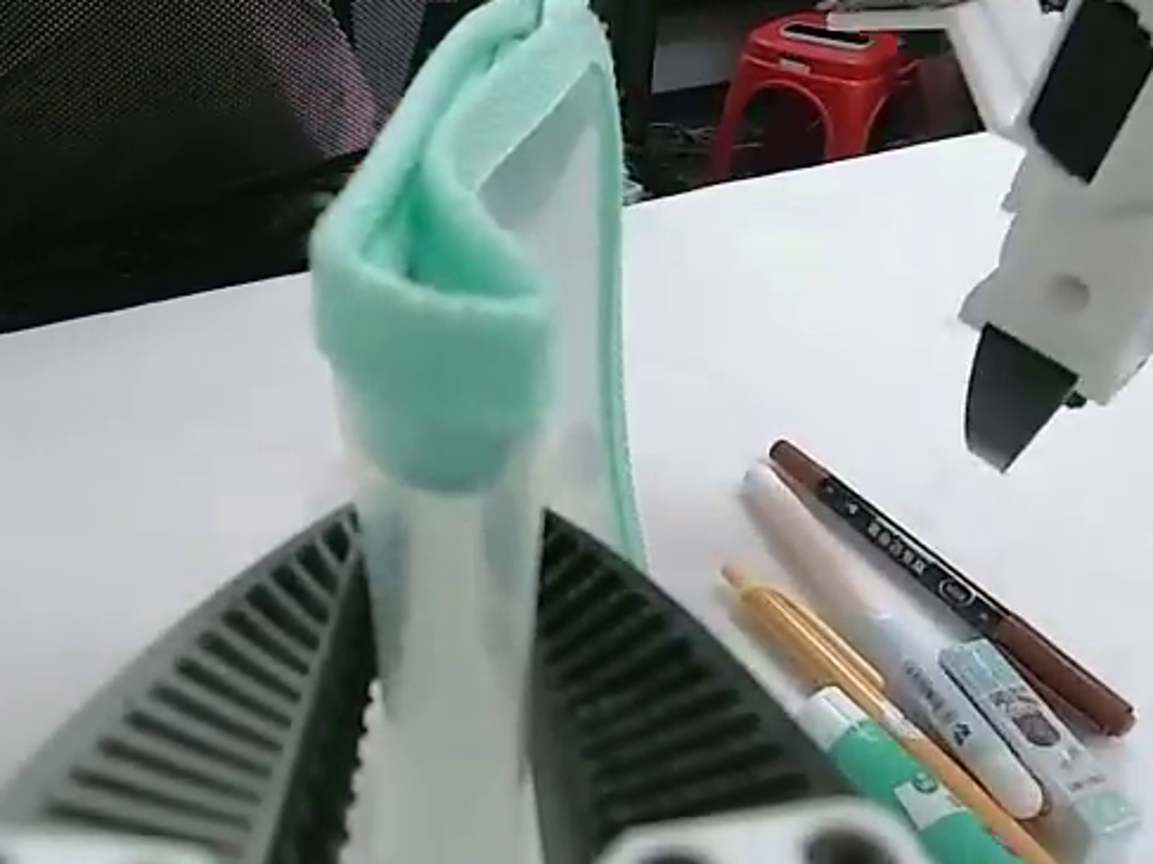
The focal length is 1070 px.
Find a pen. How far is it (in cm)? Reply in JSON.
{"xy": [1057, 673], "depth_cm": 29.7}
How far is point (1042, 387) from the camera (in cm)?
25.3
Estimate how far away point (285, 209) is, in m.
0.75
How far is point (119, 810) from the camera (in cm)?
8.0
